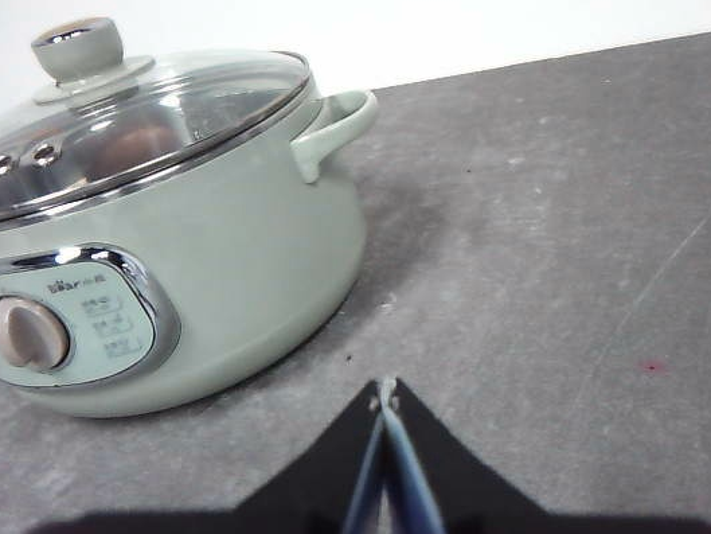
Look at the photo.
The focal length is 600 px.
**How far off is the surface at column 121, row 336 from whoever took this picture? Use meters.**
0.290 meters

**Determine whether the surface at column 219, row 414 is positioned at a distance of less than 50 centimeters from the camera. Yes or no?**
Yes

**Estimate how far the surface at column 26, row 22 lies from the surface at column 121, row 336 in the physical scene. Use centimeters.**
81.7 centimeters

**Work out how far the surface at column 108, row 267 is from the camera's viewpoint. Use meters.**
0.277 meters

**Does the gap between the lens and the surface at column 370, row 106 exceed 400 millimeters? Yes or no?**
No

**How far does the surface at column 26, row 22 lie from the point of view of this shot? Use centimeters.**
91.0 centimeters

